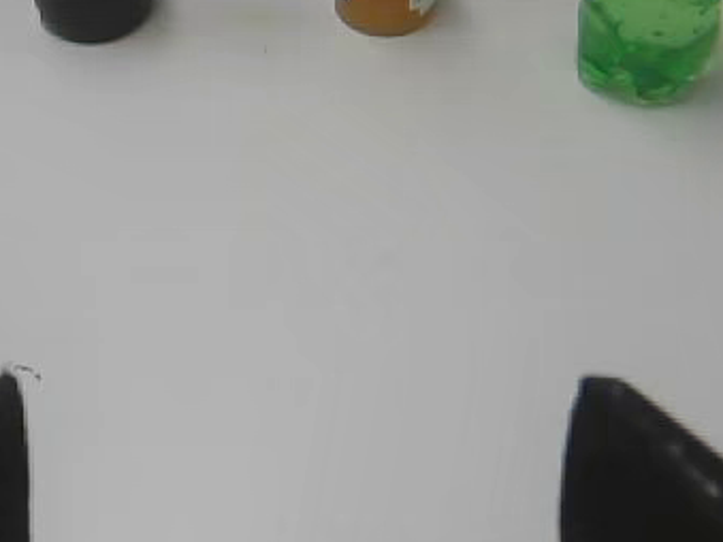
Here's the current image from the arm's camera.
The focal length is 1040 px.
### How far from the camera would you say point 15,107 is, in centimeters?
46.9 centimeters

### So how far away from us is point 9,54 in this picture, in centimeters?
48.9 centimeters

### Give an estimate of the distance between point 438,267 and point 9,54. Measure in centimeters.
23.5 centimeters

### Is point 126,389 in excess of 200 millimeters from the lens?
yes

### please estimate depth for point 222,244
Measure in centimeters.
42.5 centimeters

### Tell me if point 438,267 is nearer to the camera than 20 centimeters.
no

